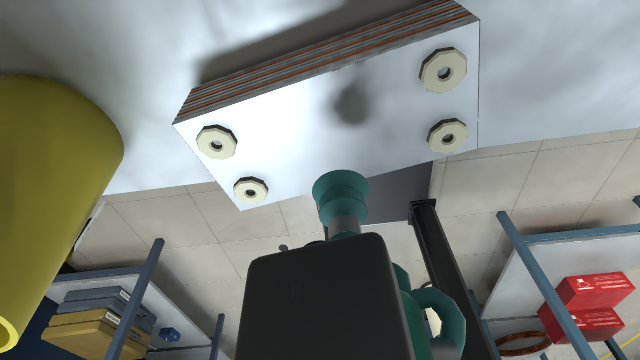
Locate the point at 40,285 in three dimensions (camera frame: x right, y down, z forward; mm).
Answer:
(-127, 48, 140)

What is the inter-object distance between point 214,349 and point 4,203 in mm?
2436

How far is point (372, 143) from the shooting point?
16.9cm

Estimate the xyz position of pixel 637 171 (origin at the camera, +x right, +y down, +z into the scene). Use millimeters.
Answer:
(1522, -41, 1480)

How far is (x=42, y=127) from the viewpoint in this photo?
0.512 feet

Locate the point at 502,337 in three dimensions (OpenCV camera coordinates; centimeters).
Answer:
(134.5, 116.1, 227.6)

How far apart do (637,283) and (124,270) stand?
134.25 inches

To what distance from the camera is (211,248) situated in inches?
70.21

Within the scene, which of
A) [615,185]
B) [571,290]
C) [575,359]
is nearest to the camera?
[615,185]

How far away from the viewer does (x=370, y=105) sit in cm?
15.3

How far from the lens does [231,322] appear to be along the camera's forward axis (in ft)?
8.128

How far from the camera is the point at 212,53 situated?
0.171m

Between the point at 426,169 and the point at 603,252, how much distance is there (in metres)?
1.218

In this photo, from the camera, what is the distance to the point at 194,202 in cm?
152.1

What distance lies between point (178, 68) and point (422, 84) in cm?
13.4

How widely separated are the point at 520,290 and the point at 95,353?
7.741ft

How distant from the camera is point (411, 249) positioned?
1.862m

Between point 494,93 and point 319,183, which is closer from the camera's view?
point 319,183

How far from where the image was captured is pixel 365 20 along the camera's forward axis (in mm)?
163

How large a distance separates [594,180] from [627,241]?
1.075 ft

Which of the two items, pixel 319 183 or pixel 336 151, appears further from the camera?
pixel 336 151

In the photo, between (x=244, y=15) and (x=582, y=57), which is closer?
(x=244, y=15)

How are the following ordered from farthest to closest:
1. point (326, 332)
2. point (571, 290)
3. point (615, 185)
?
point (571, 290), point (615, 185), point (326, 332)
